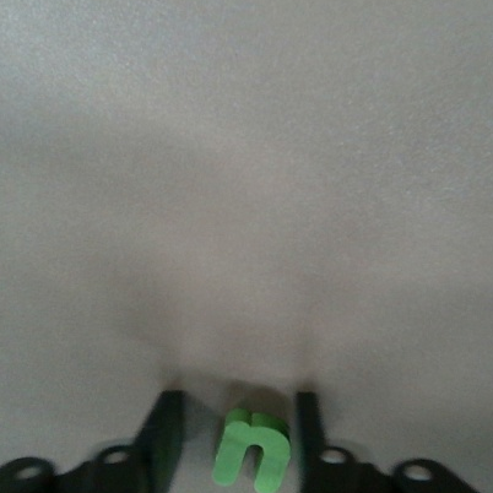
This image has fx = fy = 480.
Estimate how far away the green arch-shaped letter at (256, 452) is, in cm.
15.5
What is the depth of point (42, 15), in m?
0.130
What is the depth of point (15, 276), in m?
0.143
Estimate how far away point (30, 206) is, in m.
0.140
